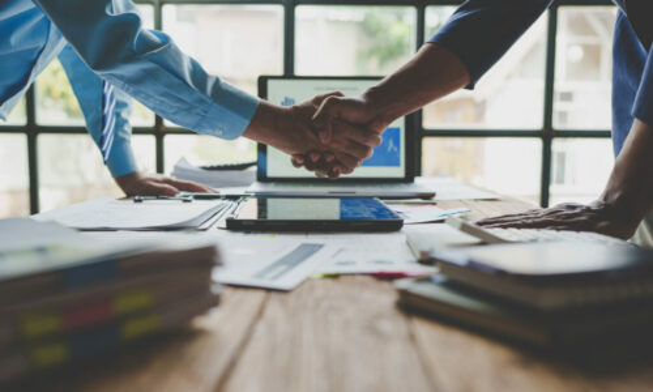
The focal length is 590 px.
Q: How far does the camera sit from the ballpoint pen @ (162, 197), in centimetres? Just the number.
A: 101.7
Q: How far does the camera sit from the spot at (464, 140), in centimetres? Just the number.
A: 159.4
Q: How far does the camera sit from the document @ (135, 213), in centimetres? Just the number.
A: 86.0
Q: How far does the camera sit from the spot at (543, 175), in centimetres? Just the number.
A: 158.6
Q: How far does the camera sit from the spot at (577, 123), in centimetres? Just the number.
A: 158.5
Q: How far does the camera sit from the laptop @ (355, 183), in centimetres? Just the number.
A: 121.8
